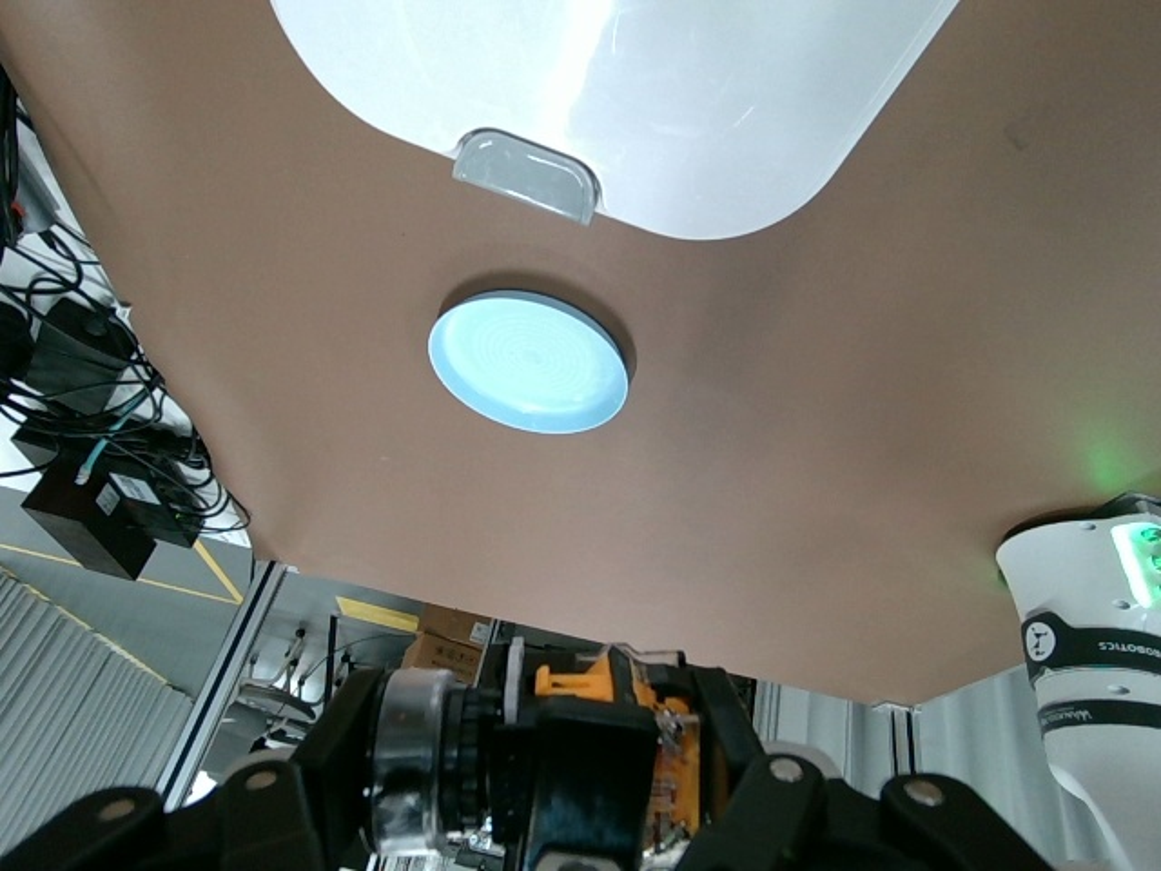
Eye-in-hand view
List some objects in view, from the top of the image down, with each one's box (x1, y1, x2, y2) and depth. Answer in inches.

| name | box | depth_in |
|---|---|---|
| black box | [25, 298, 136, 414] | 30.6 |
| black box | [22, 459, 156, 581] | 38.7 |

